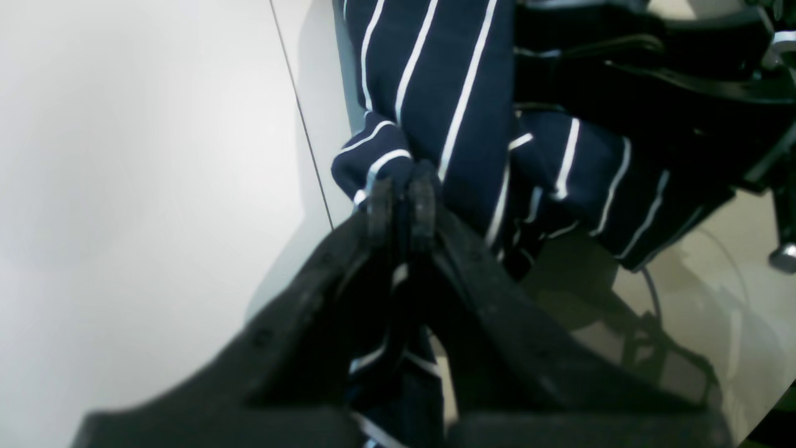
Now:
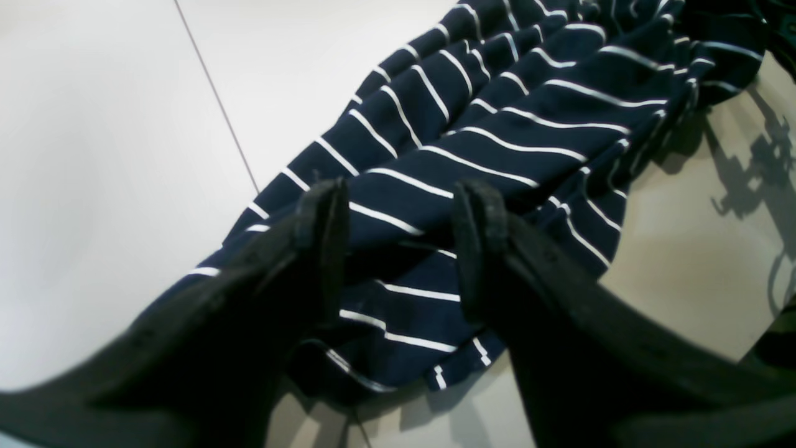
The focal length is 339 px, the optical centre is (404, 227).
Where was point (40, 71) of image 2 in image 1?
[120, 38]
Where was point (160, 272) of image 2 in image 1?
[214, 261]
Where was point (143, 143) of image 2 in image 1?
[214, 126]
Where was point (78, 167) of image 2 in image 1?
[145, 140]
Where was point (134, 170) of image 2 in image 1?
[202, 151]
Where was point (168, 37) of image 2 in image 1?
[252, 25]
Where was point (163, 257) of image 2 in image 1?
[219, 246]
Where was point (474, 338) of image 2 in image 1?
hidden
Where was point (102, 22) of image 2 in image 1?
out of view
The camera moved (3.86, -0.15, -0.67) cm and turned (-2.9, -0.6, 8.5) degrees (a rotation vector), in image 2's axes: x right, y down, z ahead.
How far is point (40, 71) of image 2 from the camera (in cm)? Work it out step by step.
Same point in image 1: (120, 38)
Lens distortion: too large to triangulate
Depth by eye ≈ 19.5 cm
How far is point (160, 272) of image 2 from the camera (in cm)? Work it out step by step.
Same point in image 1: (214, 261)
Lens distortion: small
With the camera's turn undone = (214, 261) rotated by (2.9, 0.6, -8.5) degrees = (225, 271)
Shift in x = 225 - 160 = 65 px
Pixels from centre = 225 - 404 = -179 px
Depth = (focal length · move right - pixels from centre · move ahead) / shift = (339 · 3.86 - (-179) · (-0.67)) / 65 = (1308.54 - 119.93) / 65 = 1188.61 / 65 = 18.3 cm
